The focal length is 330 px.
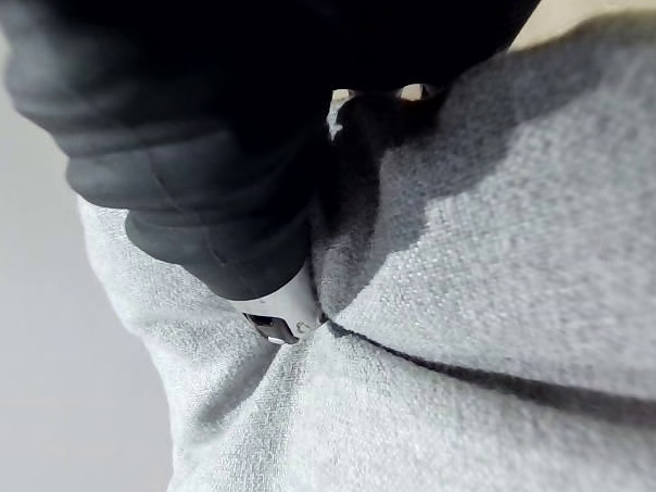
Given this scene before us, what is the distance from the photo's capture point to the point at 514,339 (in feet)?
0.216

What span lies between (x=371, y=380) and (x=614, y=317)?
0.150 ft

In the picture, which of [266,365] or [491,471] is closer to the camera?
[491,471]

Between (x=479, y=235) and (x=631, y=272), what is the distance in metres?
0.023

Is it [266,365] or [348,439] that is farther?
[266,365]

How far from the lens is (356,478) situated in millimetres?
72

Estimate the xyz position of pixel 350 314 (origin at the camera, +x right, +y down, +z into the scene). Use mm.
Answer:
(5, 16, 78)

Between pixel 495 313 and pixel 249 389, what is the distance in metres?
0.085

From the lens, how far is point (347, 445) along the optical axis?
0.075 m

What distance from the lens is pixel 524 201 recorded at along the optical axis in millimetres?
62

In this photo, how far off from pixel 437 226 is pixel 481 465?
0.047 m

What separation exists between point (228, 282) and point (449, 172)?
0.052 meters

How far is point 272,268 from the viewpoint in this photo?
0.072 m

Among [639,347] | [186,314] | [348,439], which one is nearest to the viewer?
[639,347]

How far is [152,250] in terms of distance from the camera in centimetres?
6.9

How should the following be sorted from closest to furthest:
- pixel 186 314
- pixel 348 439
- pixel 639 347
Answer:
pixel 639 347, pixel 348 439, pixel 186 314

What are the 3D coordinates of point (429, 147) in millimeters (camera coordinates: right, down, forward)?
(21, -20, 69)

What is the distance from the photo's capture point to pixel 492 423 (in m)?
0.066

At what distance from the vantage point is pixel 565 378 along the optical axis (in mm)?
65

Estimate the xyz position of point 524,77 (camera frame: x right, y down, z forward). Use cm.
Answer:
(3.5, -3.0, 6.0)

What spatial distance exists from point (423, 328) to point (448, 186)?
30 millimetres

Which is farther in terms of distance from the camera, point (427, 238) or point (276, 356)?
point (276, 356)

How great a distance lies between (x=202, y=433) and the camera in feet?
0.371
